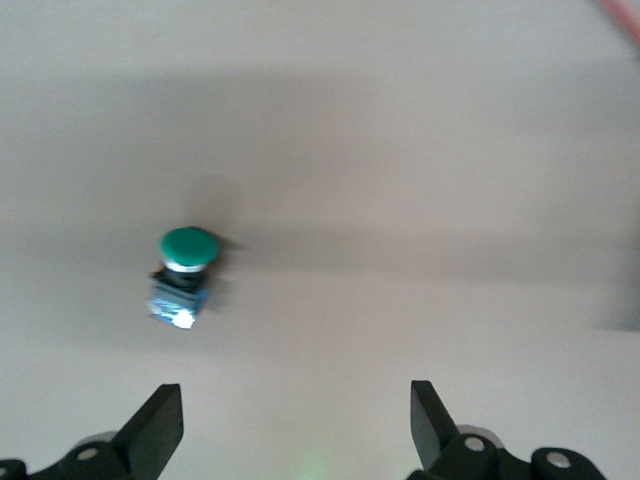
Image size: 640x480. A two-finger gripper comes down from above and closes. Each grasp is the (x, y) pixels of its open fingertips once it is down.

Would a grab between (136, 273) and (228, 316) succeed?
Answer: Yes

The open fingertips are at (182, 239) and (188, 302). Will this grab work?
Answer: No

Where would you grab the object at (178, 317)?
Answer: [[149, 258], [221, 286]]

